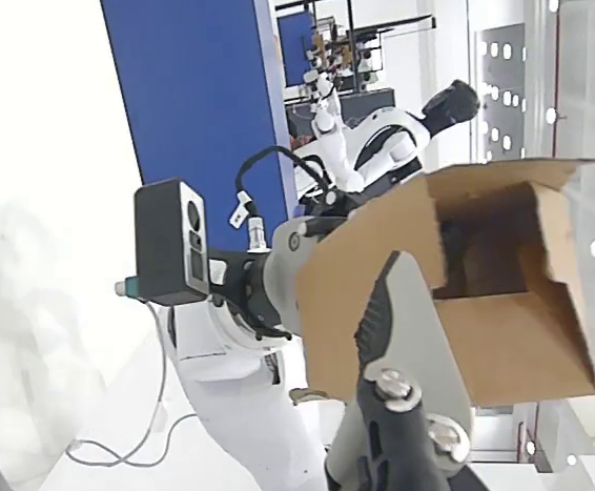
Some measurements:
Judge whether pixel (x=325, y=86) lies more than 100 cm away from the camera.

Yes.

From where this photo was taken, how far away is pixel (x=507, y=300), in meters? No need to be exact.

Close to 0.21 m.

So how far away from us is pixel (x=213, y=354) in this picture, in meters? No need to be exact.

Its depth is about 0.41 m.

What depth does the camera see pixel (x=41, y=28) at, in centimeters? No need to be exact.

It's roughly 44 cm from the lens.

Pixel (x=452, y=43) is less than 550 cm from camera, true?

No.

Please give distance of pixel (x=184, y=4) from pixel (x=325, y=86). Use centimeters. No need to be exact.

125 cm

